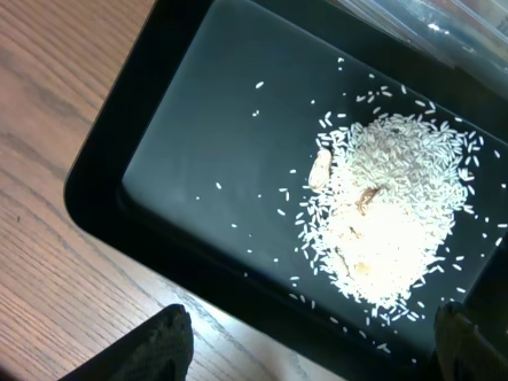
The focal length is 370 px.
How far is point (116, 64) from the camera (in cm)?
25.7
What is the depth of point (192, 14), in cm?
24.2
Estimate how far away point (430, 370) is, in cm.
25.3
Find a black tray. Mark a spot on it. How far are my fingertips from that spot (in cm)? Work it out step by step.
Where the fingertips would meet: at (306, 323), depth ≈ 9.5 cm
Black tray: at (145, 200), depth ≈ 25.9 cm
Ahead = object depth - fingertip depth = 25.9 - 9.5 = 16.4 cm
Right of the fingertips ≈ -11.5 cm
Down from the fingertips ≈ -2.8 cm
Distance = sqrt(ahead^2 + right^2 + down^2) = sqrt(16.4^2 + (-11.5)^2 + (-2.8)^2) = 20.2 cm
